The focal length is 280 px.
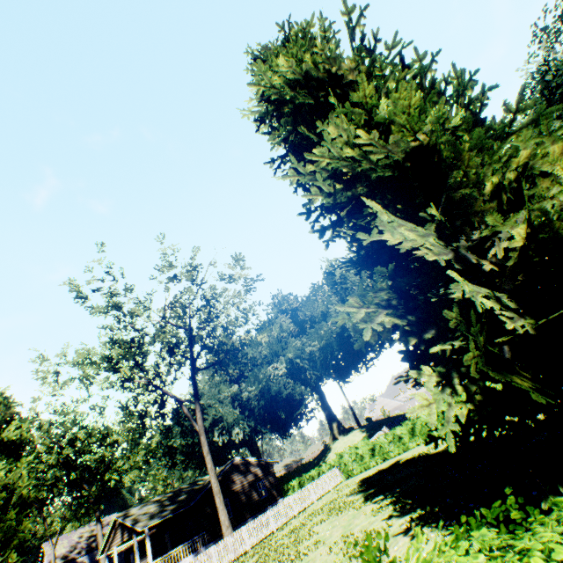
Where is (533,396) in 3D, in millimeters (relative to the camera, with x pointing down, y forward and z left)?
(1668, 4090, -3662)

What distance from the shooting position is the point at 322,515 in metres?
17.3

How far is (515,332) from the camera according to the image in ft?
17.8

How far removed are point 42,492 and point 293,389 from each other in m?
35.2

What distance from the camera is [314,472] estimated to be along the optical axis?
1511 inches

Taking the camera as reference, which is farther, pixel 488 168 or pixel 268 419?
pixel 268 419

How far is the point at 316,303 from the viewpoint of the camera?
61625 millimetres

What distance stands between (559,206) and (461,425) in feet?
19.0

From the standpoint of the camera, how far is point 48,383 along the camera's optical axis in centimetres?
2439

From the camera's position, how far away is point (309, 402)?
4375 cm

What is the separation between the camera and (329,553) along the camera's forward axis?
10.1m

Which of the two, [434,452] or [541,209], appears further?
[434,452]

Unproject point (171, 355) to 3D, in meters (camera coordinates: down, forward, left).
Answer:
(6.69, 25.33, 9.93)

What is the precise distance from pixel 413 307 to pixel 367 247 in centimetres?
327

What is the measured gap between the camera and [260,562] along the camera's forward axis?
14.0 m

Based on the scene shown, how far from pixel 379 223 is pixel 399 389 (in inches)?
3211

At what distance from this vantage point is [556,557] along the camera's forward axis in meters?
1.09

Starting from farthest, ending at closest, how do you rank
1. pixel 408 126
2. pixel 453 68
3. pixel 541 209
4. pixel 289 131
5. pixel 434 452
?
pixel 434 452, pixel 289 131, pixel 453 68, pixel 408 126, pixel 541 209

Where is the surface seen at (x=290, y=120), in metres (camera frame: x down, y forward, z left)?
(-6.44, 11.30, -0.37)

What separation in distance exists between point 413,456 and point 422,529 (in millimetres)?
13741

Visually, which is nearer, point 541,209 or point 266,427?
point 541,209

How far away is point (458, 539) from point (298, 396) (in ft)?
143

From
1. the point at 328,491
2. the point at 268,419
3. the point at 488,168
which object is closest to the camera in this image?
the point at 488,168
